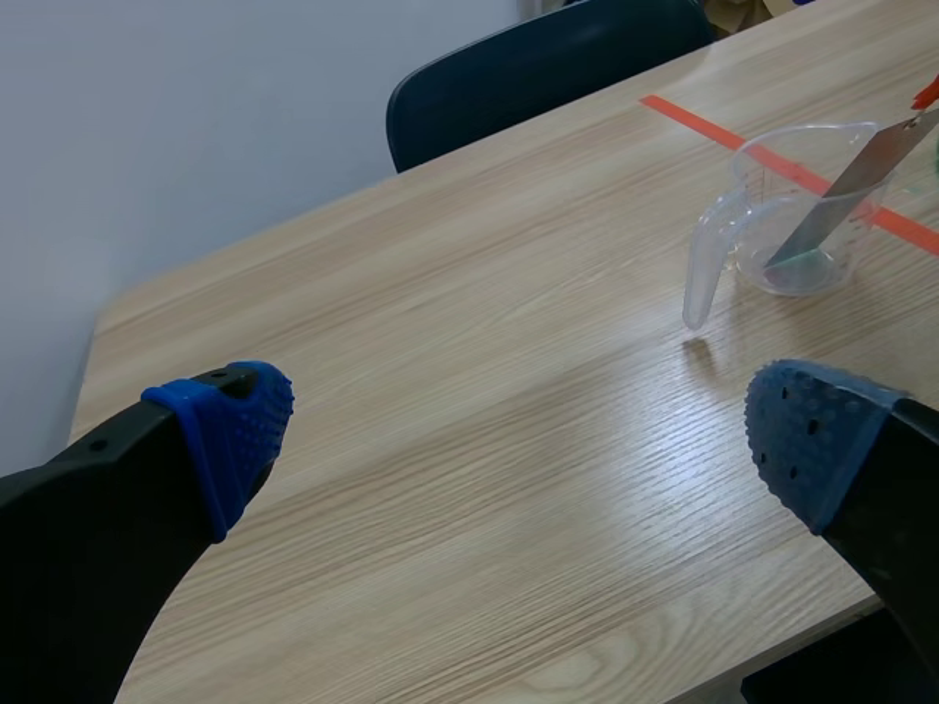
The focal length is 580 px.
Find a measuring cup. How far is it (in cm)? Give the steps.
Location: (784, 169)
Edges: (755, 138), (802, 295)
Span in the image = sqrt((802 - 755)^2 + (295 - 138)^2) = 164 px
Actual span ≈ 11.3 cm
Depth = focal length * actual span / span in the image = 580 * 11.3 / 164 = 40.0 cm
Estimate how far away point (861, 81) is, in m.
0.567
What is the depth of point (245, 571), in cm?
36.6
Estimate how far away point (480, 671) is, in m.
0.292
